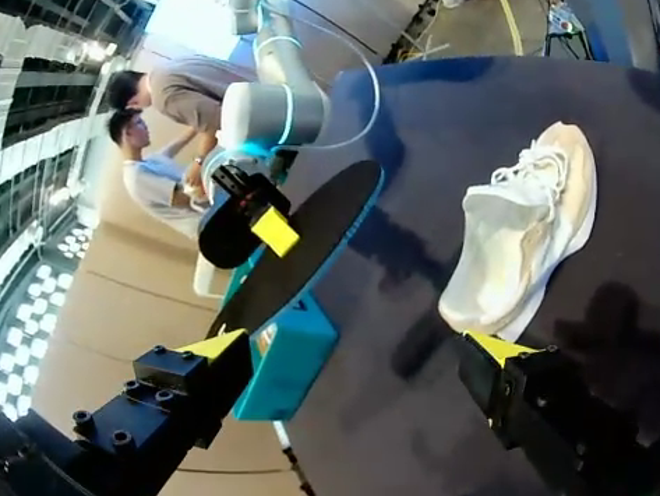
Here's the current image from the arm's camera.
farther one between the spot at pixel (154, 18) and the spot at pixel (341, 310): the spot at pixel (154, 18)
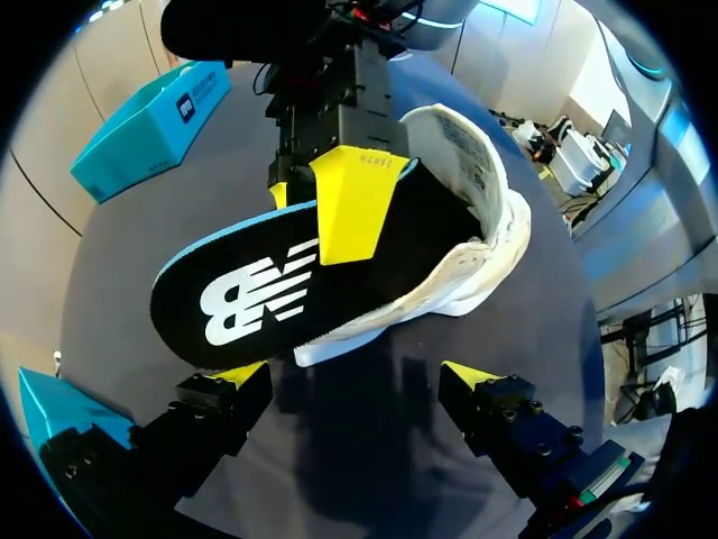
farther one between the spot at pixel (346, 439) and the spot at pixel (514, 332): the spot at pixel (514, 332)
